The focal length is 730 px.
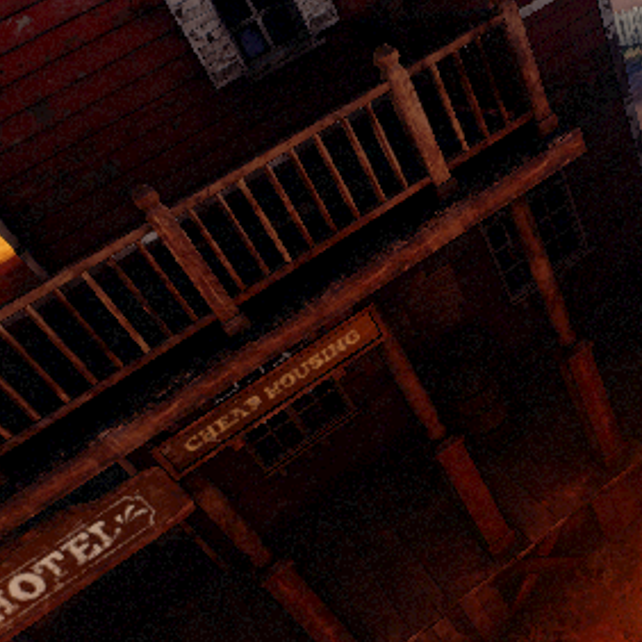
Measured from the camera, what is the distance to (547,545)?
7666 millimetres

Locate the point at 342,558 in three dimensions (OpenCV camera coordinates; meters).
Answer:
(0.29, 2.93, 8.73)

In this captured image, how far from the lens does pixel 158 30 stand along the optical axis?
25.7 ft

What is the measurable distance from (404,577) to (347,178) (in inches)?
170

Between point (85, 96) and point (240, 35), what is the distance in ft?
5.40

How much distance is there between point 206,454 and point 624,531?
17.2 ft

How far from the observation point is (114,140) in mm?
7989

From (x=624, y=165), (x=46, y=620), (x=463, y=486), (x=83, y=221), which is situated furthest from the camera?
(x=46, y=620)

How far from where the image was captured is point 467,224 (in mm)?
5696

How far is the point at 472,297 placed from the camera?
31.9 ft

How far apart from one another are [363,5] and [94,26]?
2.63m

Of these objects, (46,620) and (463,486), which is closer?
(463,486)

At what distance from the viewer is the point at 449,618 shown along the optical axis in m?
7.34

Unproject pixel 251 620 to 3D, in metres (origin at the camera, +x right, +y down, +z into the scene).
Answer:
(-0.79, 3.61, 8.67)

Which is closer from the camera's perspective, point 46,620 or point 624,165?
point 624,165

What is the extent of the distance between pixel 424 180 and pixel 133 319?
2.87m

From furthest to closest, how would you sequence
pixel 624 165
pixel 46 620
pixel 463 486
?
1. pixel 46 620
2. pixel 624 165
3. pixel 463 486

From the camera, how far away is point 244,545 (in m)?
6.52

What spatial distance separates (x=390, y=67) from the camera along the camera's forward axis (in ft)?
17.5

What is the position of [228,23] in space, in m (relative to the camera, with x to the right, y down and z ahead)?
(-0.79, -2.89, 8.17)

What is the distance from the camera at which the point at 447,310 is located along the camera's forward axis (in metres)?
9.65

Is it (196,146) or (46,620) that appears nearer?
(196,146)

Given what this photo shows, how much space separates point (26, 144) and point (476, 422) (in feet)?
17.7
